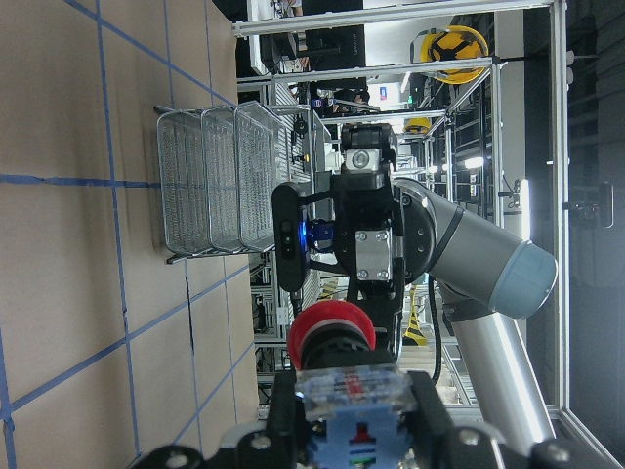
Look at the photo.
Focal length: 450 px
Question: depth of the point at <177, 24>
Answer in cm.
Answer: 93.7 cm

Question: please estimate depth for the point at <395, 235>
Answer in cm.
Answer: 28.2 cm

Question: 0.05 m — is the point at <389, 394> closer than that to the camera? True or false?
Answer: false

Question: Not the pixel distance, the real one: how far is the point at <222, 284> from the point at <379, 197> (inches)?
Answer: 37.6 in

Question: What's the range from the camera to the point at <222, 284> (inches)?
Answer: 45.6 in

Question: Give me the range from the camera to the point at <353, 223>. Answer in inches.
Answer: 10.8 in

